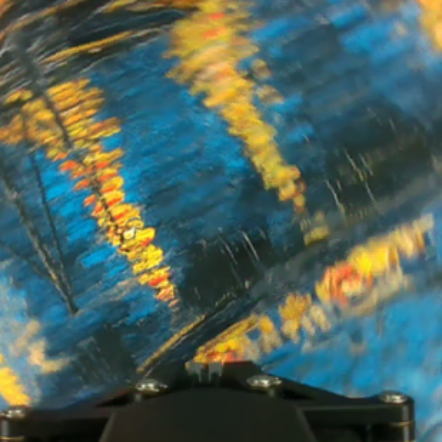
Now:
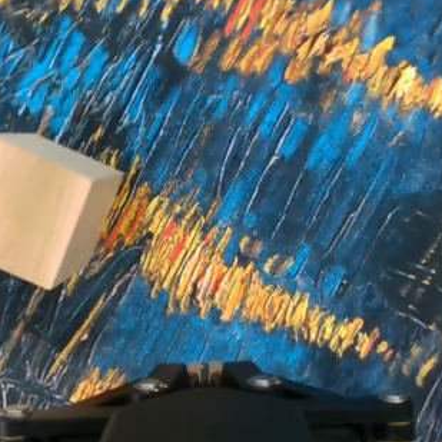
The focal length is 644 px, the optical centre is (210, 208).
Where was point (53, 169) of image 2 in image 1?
out of view
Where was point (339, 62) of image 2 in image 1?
out of view
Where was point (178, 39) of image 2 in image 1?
out of view
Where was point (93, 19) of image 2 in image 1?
out of view
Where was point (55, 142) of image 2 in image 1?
out of view
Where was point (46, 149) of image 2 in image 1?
out of view
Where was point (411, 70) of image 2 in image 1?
out of view
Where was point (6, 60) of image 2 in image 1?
out of view
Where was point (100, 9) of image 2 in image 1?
out of view
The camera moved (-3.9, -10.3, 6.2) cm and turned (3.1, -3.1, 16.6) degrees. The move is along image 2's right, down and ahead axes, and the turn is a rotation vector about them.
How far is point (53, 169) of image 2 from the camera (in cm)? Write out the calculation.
In image 1: out of view, so can't triangulate
Estimated depth ≈ 31.9 cm
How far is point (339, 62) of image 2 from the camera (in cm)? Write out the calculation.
In image 1: out of view, so can't triangulate
Estimated depth ≈ 34.5 cm
